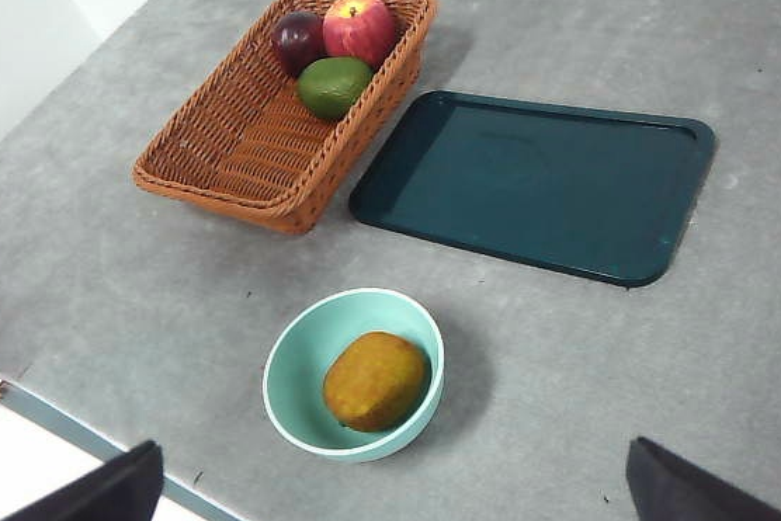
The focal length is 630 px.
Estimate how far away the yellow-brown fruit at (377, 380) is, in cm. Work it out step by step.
True span ≈ 7.0 cm
Edge pixels: (338, 420), (414, 344)
Span in pixels = sqrt((414 - 338)^2 + (420 - 344)^2) = 107 px
Depth = focal length * true span / span in pixels = 630 * 7.0 / 107 = 41.2 cm
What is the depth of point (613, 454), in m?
0.38
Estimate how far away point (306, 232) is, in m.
0.56
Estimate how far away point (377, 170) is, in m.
0.57
